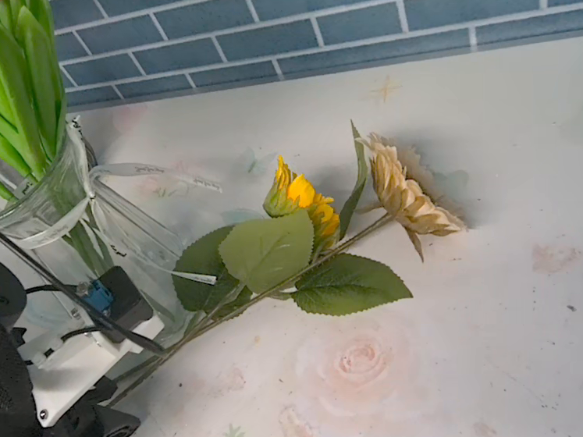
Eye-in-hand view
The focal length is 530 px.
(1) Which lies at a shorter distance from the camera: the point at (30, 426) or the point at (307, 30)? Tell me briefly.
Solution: Should be the point at (30, 426).
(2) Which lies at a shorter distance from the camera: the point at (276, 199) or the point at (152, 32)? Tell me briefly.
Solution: Should be the point at (276, 199).
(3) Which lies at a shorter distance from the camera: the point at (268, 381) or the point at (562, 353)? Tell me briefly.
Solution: Should be the point at (562, 353).
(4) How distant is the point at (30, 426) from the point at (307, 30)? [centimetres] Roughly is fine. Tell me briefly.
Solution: They're about 45 centimetres apart.
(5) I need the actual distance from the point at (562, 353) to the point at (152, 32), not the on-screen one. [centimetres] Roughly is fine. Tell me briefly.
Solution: roughly 53 centimetres
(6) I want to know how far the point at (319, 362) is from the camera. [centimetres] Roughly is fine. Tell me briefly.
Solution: Its depth is about 39 centimetres.
